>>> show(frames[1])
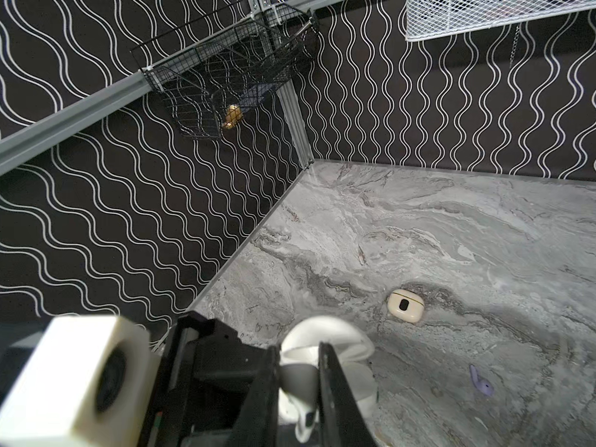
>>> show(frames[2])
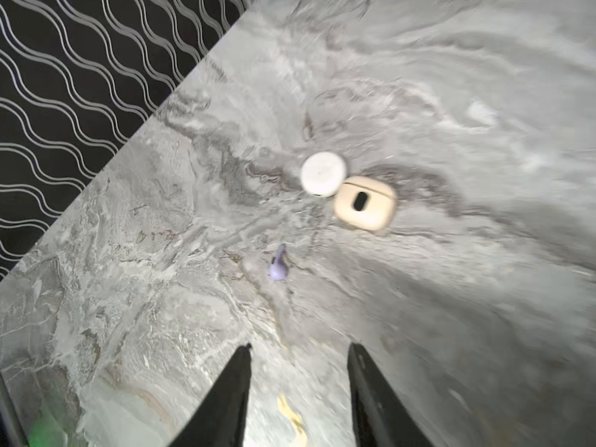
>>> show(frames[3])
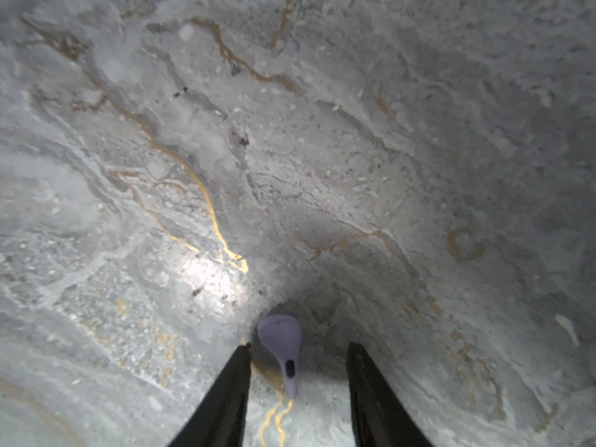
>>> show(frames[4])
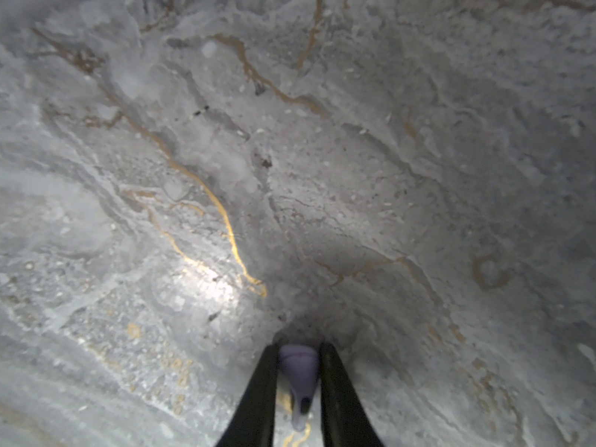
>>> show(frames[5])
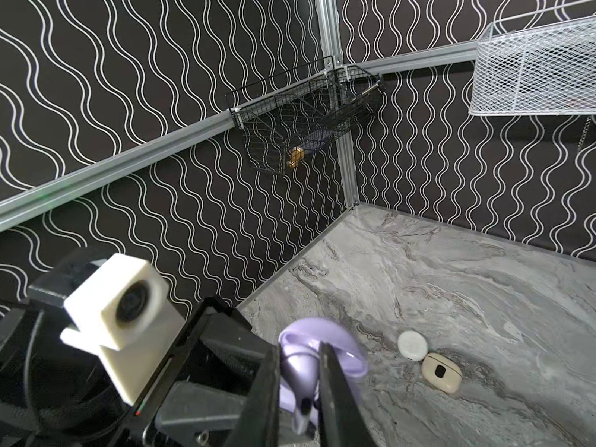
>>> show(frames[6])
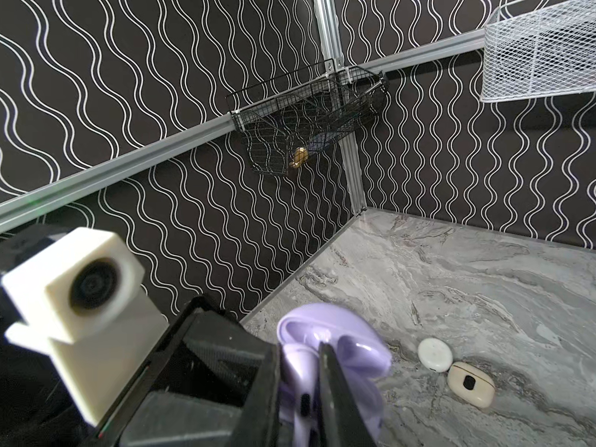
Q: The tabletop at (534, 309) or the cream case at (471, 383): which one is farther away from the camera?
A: the tabletop
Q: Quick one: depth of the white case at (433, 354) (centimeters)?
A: about 39.7 cm
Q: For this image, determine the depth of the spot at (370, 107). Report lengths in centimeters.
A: about 68.1 cm
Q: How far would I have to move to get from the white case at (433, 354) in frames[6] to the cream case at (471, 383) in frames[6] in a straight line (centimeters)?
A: about 5.5 cm
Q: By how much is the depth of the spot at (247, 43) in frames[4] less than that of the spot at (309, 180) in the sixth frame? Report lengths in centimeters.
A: 64.0 cm
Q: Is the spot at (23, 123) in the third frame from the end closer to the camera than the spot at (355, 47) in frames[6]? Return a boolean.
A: true
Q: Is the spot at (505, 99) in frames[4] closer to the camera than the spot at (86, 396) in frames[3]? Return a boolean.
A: true
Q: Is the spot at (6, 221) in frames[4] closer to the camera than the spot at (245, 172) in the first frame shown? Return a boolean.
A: true
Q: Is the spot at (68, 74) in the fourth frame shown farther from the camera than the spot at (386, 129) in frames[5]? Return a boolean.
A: false
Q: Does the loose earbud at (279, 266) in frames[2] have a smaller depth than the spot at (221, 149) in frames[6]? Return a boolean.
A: true
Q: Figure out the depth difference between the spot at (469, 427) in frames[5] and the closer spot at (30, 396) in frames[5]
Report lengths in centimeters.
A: about 20.5 cm
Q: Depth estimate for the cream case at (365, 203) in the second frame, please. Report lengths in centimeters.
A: about 22.3 cm
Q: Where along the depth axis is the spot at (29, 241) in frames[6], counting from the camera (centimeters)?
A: about 10.1 cm
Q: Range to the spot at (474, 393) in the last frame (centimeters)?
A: about 34.1 cm
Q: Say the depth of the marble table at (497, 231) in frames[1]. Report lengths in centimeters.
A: about 46.8 cm
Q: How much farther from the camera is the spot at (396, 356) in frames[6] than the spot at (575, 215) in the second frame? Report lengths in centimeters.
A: 23.5 cm
